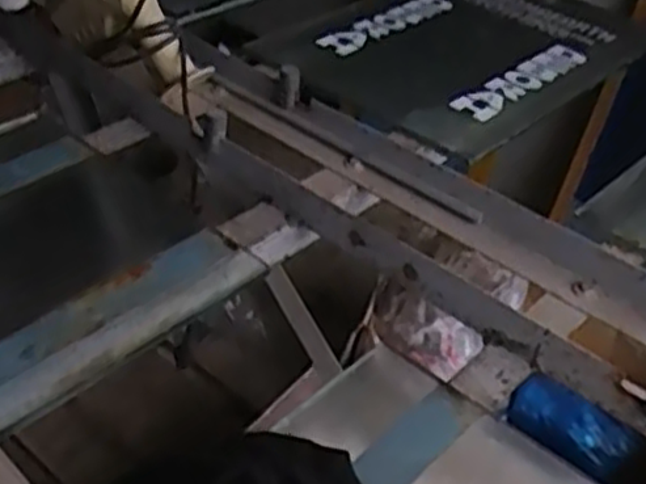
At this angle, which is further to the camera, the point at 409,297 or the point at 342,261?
the point at 342,261

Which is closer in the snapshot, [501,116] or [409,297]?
[501,116]

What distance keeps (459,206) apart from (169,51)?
1.577 feet

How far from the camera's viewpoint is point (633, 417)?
78.7 cm

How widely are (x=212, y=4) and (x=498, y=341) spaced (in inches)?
40.52

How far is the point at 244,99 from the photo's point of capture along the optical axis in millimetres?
1267

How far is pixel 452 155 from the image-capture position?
3.989 ft

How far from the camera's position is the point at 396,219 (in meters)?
1.94

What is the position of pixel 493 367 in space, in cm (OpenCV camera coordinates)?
(16.3, 12.1, 83.0)

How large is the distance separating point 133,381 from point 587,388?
127.4cm

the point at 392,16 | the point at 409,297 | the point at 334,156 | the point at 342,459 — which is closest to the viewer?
the point at 342,459

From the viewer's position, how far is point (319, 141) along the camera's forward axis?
3.829 feet

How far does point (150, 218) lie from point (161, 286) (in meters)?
0.95

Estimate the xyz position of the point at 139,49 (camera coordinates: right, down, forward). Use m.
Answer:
(-0.262, -0.276, 1.210)

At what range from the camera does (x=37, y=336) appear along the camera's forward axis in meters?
0.79

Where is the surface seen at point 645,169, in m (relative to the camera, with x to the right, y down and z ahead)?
(0.425, -0.095, 1.153)

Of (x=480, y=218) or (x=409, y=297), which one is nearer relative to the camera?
(x=480, y=218)

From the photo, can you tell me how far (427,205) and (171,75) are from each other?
422 millimetres

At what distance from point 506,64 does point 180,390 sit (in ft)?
3.21

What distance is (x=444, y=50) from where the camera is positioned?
4.684 feet

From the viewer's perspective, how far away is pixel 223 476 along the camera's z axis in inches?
22.99

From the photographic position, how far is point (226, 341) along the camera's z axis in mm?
2215

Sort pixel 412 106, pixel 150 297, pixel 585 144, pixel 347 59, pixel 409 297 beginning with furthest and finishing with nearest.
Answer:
pixel 585 144 → pixel 409 297 → pixel 347 59 → pixel 412 106 → pixel 150 297
